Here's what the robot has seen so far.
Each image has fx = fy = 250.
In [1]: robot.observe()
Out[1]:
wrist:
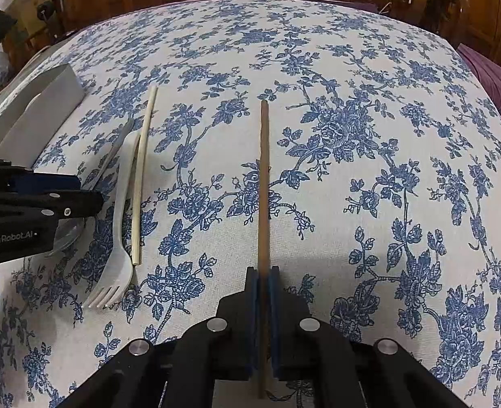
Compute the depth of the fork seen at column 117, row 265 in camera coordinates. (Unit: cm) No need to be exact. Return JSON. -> {"answer_cm": 13}
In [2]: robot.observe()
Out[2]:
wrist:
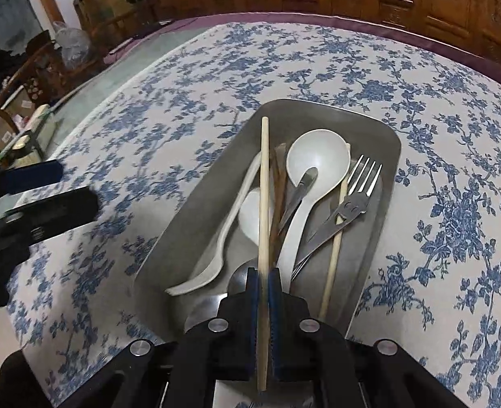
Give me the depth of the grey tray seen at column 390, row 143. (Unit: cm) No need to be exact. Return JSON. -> {"answer_cm": 17}
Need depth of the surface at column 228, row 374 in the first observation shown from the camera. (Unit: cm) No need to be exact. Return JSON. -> {"answer_cm": 6}
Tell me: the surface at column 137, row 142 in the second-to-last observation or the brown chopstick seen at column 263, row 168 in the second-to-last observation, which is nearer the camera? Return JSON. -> {"answer": "brown chopstick seen at column 263, row 168 in the second-to-last observation"}
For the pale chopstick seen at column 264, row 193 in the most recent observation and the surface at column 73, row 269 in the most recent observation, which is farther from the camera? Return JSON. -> {"answer": "surface at column 73, row 269 in the most recent observation"}
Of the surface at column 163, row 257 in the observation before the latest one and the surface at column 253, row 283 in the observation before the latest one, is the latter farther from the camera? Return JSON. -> {"answer": false}
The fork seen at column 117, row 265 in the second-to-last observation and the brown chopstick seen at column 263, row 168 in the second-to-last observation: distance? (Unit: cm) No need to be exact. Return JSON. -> {"answer_cm": 11}
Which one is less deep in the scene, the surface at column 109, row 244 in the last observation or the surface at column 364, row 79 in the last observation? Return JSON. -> {"answer": "surface at column 109, row 244 in the last observation"}
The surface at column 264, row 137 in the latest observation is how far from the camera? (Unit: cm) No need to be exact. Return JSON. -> {"answer_cm": 17}
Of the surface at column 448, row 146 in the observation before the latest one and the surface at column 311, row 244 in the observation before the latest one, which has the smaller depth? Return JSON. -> {"answer": "surface at column 311, row 244 in the observation before the latest one"}
